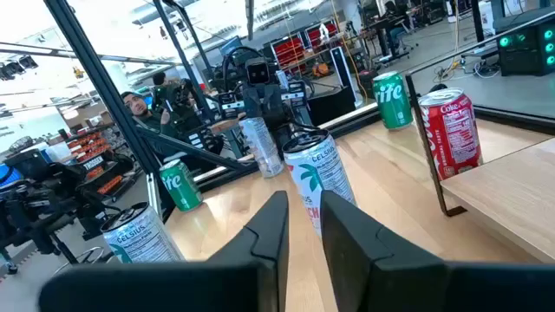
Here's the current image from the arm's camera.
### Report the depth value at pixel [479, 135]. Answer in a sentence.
Relative to the camera, pixel [479, 135] sits at a depth of 46.7cm.

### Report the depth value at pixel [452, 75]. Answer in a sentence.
Relative to the camera, pixel [452, 75] sits at a depth of 371.5cm.

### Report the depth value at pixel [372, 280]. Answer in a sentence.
Relative to the camera, pixel [372, 280] sits at a depth of 6.3cm.

